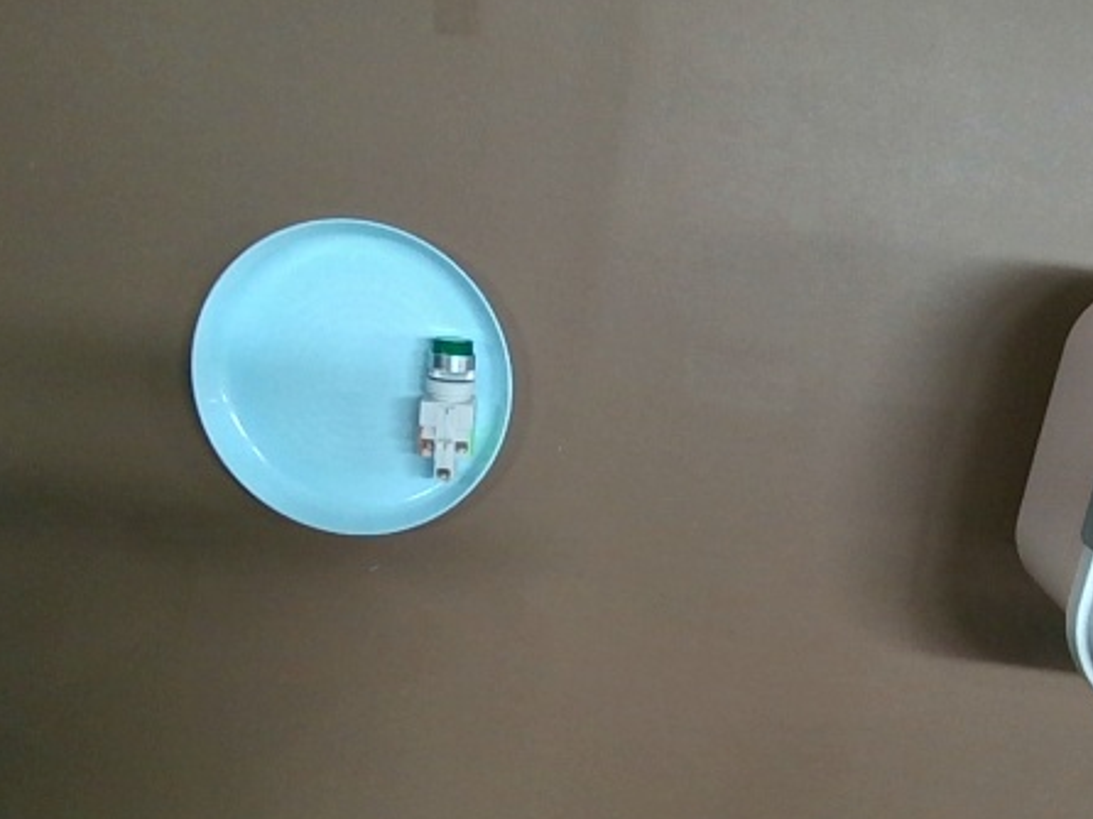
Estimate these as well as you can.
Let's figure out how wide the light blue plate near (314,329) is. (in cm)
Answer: 18.6
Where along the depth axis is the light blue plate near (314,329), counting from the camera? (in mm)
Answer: 557
